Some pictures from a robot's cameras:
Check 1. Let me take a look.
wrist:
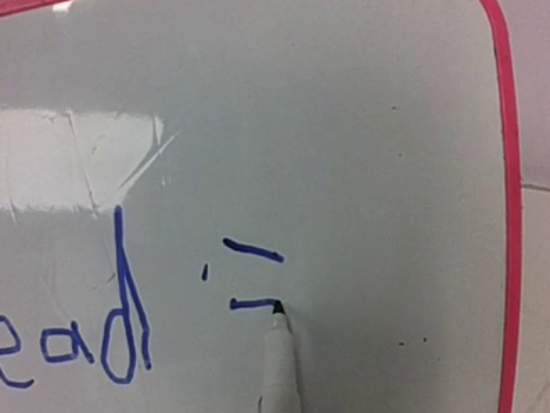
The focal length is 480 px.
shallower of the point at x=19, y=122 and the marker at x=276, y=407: the marker at x=276, y=407
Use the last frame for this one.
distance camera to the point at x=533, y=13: 0.404 m
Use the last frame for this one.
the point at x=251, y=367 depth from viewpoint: 0.139 m
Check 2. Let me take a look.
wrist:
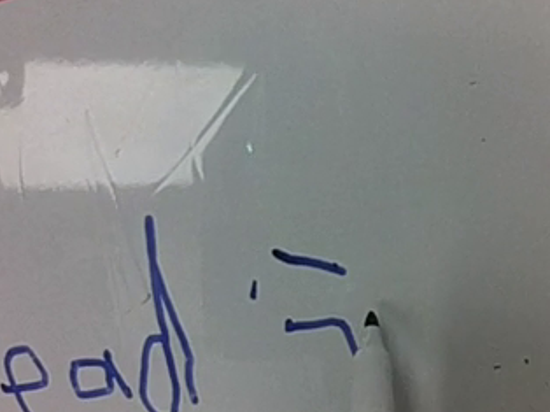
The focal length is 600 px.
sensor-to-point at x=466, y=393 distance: 0.148 m
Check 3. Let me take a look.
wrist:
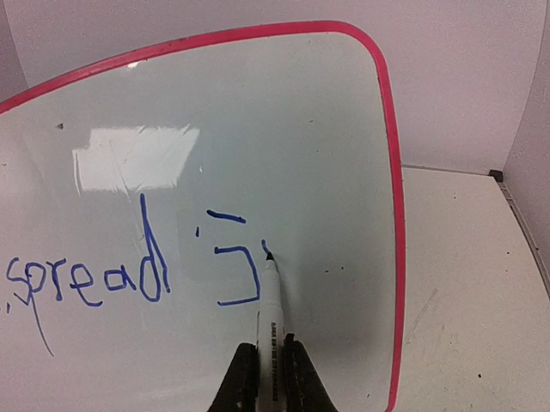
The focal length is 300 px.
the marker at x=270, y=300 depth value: 0.110 m
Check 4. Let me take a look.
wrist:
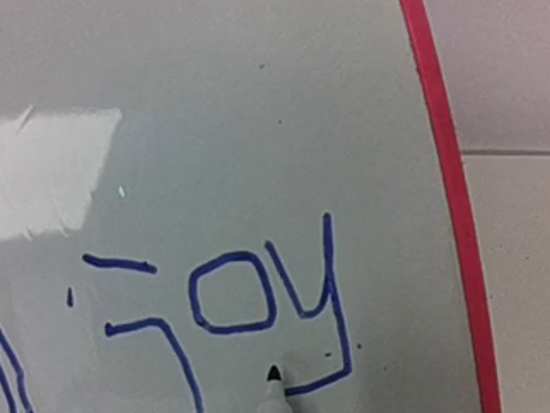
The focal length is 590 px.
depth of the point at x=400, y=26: 0.141 m
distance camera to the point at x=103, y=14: 0.132 m
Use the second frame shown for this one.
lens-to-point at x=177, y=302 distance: 0.148 m
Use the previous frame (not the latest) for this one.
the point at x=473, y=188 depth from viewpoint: 0.420 m
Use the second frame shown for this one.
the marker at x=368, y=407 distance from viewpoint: 0.110 m
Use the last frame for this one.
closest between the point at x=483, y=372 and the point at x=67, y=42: the point at x=67, y=42
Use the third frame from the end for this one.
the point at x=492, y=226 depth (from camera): 0.141 m
